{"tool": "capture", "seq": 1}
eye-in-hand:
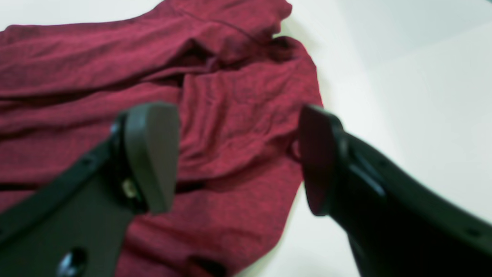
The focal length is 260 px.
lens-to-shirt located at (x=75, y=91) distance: 9.6 inches.
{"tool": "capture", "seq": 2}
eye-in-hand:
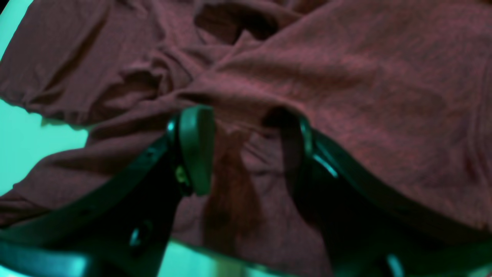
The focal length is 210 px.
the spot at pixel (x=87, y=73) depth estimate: 6.6 inches.
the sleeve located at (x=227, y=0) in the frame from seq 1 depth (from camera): 10.5 inches.
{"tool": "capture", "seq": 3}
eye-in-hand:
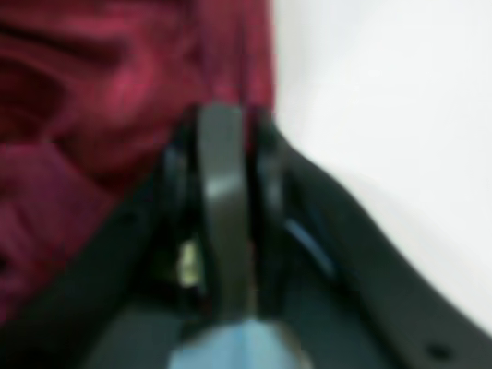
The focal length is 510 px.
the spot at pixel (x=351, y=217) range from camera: 3.3 inches.
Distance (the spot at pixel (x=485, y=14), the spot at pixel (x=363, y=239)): 3.4 inches.
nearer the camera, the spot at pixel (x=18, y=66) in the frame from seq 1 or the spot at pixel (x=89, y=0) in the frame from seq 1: The spot at pixel (x=18, y=66) in the frame from seq 1.
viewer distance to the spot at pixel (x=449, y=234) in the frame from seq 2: 1.8 inches.
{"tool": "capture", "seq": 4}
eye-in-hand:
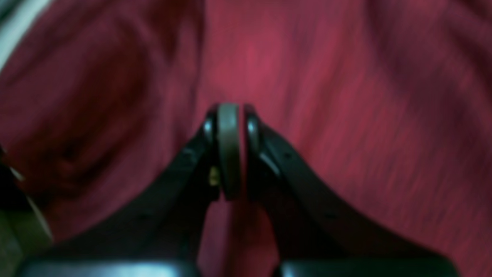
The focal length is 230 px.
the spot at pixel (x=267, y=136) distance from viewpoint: 3.7 inches.
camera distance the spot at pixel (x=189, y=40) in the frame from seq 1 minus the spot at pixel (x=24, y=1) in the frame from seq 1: -4.8 inches.
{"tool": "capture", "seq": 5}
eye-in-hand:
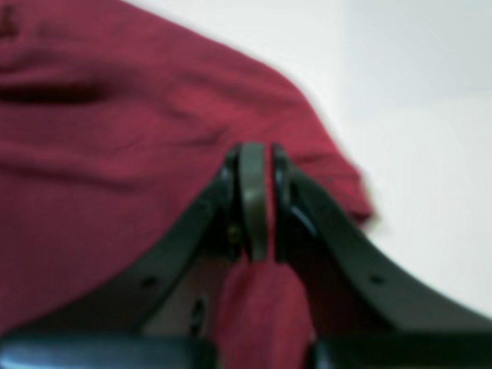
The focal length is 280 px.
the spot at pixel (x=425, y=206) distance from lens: 6.1 inches.
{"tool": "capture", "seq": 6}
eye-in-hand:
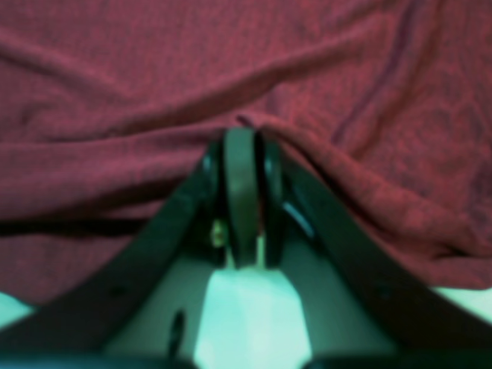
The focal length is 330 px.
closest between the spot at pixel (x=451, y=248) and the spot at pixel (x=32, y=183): The spot at pixel (x=451, y=248).
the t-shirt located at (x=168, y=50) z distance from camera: 7.5 inches.
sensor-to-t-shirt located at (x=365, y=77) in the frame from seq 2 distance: 4.1 inches.
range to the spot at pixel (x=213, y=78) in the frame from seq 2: 4.5 inches.
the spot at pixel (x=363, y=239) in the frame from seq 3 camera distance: 3.1 inches.
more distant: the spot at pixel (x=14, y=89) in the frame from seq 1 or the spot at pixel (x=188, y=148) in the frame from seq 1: The spot at pixel (x=14, y=89) in the frame from seq 1.
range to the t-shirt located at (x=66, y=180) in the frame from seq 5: 6.1 inches.
